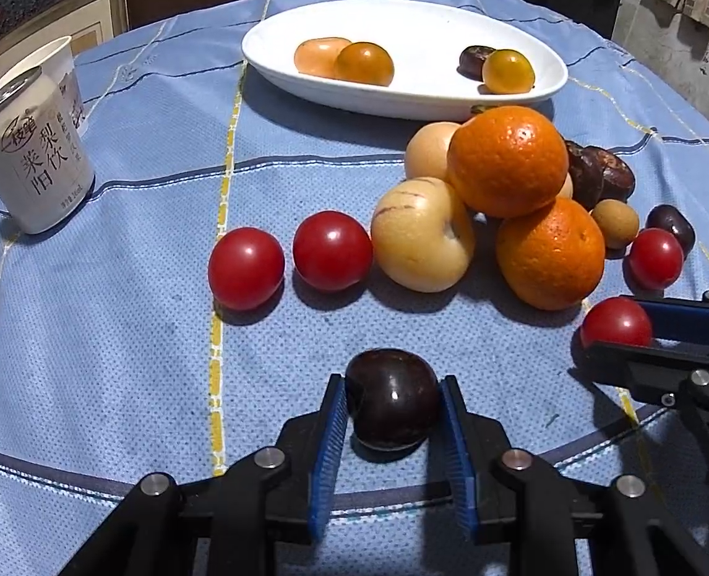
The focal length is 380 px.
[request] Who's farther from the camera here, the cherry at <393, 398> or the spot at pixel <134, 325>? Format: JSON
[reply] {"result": "spot at pixel <134, 325>"}
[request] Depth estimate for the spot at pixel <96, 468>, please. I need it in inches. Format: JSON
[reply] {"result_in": 4.3}
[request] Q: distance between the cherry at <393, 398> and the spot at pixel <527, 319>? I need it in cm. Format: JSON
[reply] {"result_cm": 7.5}
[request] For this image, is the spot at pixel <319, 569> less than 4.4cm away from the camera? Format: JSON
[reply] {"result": false}
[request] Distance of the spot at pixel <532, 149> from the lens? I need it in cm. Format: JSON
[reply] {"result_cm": 10.8}
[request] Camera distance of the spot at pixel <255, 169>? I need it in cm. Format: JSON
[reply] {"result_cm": 19.5}
